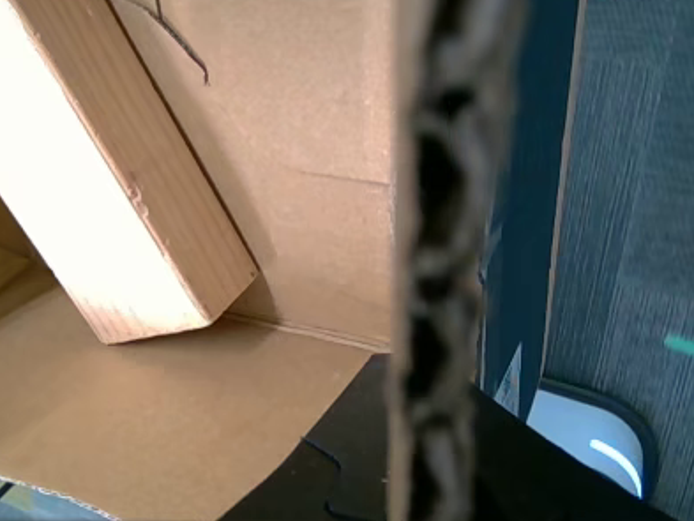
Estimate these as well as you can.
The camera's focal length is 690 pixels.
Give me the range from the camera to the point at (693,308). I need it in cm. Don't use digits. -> Thirty-three centimetres
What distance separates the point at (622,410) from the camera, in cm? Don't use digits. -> Thirty-six centimetres
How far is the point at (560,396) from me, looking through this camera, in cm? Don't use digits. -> Thirty-seven centimetres
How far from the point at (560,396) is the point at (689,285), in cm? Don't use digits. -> Nine centimetres
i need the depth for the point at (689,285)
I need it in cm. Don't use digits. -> Thirty-three centimetres
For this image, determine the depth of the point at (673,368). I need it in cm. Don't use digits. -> Thirty-five centimetres
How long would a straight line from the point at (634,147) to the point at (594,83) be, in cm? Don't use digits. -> Four centimetres
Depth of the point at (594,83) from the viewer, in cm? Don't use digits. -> Thirty-two centimetres
